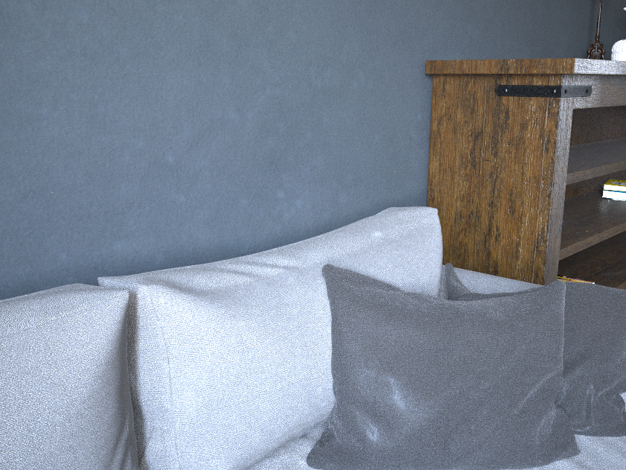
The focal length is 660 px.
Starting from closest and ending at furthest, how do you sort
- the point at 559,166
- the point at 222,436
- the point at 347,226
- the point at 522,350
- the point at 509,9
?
the point at 222,436, the point at 522,350, the point at 347,226, the point at 559,166, the point at 509,9

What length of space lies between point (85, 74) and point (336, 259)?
61 centimetres

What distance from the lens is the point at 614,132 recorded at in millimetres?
3132

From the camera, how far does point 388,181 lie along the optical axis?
1967 millimetres

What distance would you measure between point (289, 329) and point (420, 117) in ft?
3.52

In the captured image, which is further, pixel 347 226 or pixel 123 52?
pixel 347 226

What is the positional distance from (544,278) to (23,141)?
1.39 metres

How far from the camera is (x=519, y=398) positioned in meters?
1.18

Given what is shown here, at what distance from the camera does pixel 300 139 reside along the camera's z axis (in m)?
1.67

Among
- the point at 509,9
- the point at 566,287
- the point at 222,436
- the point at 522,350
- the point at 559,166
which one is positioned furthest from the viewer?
the point at 509,9

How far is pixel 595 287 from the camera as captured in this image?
1466mm

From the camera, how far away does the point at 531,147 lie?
183 cm

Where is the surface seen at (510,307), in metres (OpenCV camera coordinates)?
(0.40, 0.14, 1.32)

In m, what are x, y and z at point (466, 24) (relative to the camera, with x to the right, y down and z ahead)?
(0.50, -0.68, 2.13)

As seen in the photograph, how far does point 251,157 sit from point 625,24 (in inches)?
94.9

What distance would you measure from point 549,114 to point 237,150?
863 millimetres

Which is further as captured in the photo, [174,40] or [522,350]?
[174,40]

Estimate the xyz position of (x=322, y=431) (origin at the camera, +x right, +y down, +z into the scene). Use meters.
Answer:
(0.02, 0.40, 1.34)

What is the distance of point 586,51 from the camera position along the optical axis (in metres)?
2.86

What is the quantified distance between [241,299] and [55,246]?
0.38m

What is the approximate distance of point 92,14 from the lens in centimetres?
122

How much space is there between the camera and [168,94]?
1364 mm

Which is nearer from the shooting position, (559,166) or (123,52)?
(123,52)
